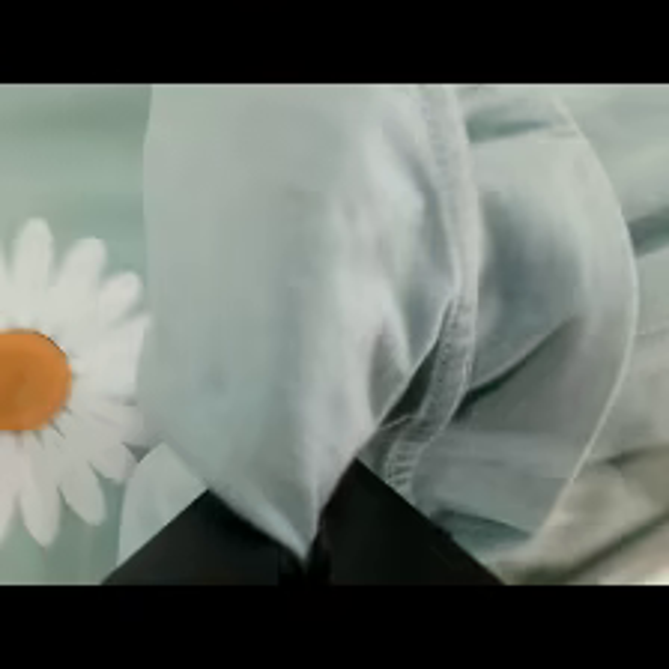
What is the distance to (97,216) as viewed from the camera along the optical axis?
0.868 ft

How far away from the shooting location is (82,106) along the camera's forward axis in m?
0.261

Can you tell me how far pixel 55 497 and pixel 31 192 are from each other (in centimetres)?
11.1

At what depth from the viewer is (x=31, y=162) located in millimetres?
257

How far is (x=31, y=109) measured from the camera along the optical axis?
0.257 m

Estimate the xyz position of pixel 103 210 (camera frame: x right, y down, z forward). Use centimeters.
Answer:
(-7.7, -5.0, 26.5)

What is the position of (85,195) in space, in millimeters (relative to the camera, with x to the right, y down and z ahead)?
(-83, -55, 263)

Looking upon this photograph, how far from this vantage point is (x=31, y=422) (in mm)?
259

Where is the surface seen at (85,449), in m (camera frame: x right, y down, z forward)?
(-0.084, 0.038, 0.265)

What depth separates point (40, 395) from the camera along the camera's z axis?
0.259 m

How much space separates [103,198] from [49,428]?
8.7 cm

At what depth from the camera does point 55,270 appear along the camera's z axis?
0.856ft

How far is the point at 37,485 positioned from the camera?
0.853ft

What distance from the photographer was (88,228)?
0.264 meters
